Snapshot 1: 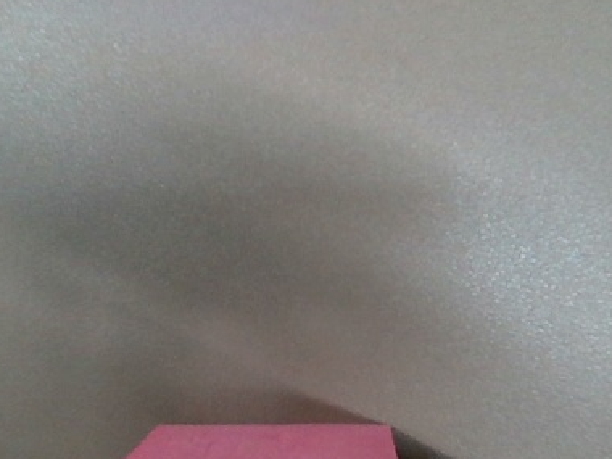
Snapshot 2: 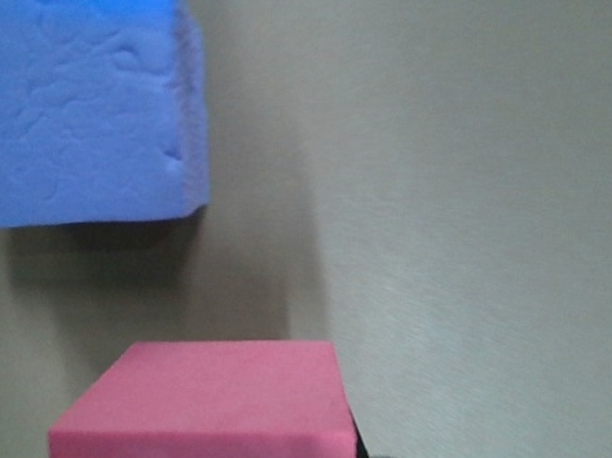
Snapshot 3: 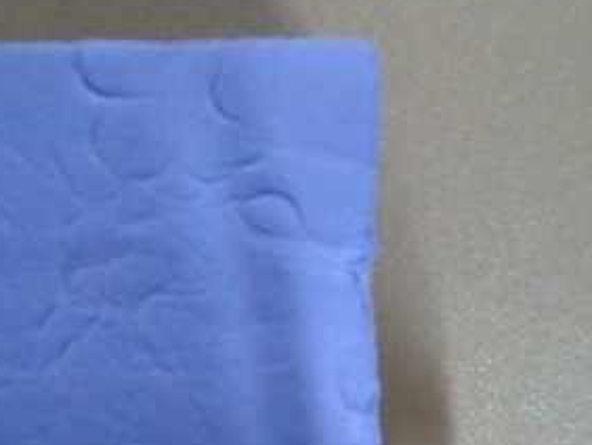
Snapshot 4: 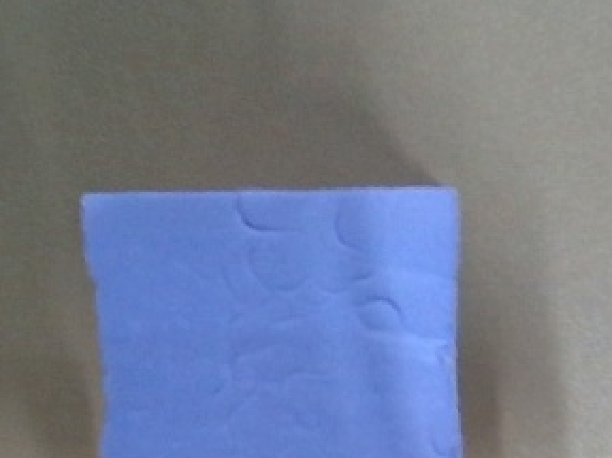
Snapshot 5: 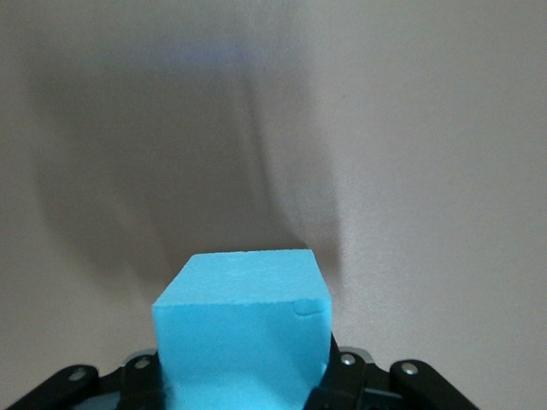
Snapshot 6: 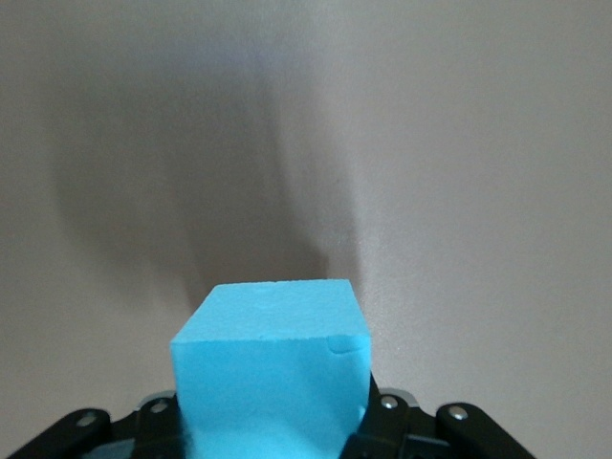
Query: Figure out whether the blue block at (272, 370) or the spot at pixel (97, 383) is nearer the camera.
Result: blue block at (272, 370)
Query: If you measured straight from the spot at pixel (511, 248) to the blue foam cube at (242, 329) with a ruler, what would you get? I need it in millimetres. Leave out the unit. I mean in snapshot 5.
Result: 151
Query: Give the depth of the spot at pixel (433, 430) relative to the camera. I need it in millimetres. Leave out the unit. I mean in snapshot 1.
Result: 148
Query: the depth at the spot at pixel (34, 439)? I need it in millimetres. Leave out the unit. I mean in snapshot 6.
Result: 97
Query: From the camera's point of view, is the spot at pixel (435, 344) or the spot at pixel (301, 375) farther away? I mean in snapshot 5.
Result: spot at pixel (435, 344)
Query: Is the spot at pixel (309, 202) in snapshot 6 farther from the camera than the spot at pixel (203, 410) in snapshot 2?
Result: Yes
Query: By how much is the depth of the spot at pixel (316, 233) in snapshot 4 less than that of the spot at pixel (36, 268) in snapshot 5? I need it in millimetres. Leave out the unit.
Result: 34
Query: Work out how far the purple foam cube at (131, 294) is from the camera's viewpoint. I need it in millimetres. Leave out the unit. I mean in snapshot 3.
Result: 93
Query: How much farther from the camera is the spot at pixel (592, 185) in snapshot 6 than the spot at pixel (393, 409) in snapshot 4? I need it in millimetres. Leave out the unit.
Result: 70
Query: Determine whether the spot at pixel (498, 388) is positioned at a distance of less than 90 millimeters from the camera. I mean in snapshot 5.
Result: No
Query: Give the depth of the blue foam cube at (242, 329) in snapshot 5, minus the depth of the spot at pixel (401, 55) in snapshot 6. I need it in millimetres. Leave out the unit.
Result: -73
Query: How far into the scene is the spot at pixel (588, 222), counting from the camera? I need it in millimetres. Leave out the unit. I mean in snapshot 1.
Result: 145
